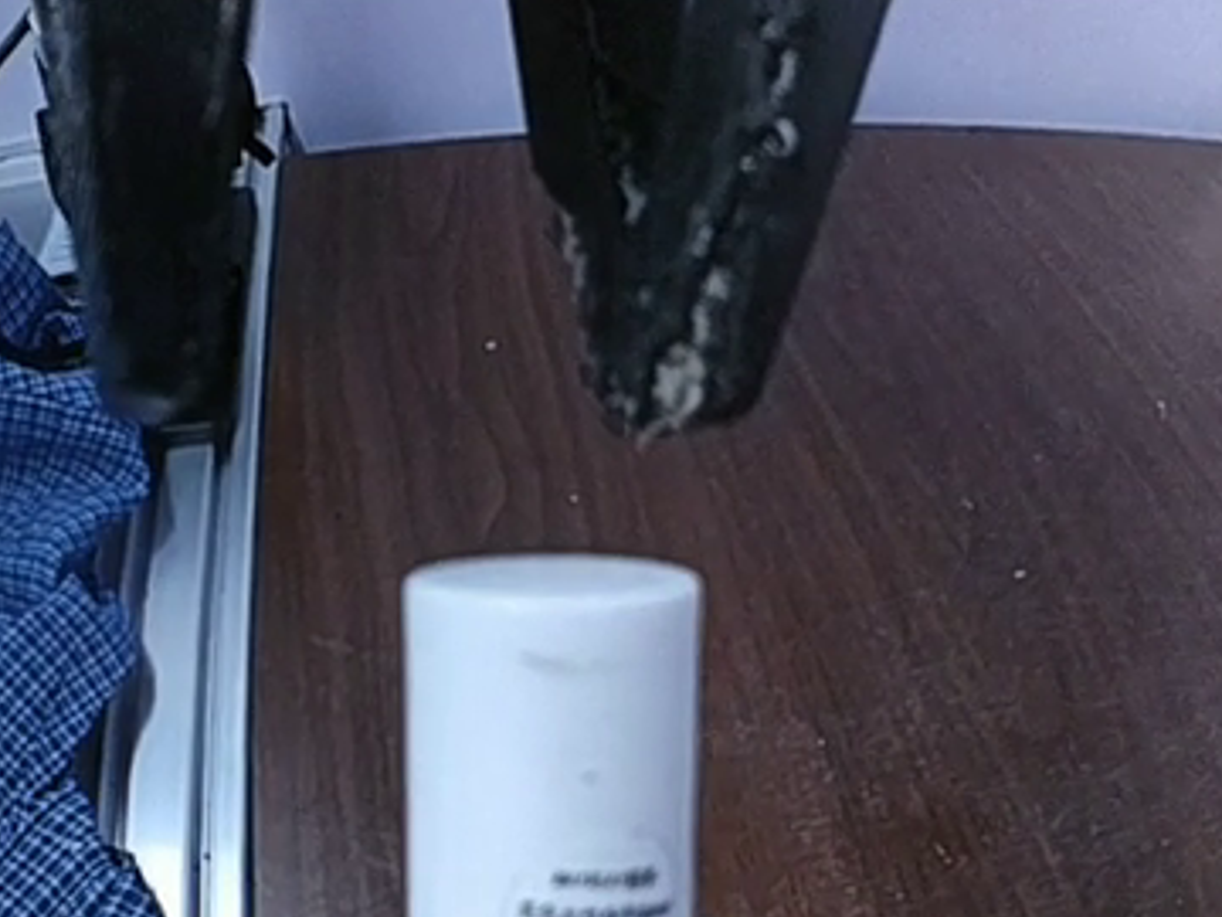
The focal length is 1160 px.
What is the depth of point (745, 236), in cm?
6.3
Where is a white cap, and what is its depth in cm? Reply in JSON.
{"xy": [551, 667], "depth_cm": 5.3}
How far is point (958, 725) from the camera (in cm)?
37.4
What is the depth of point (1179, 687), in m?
0.381
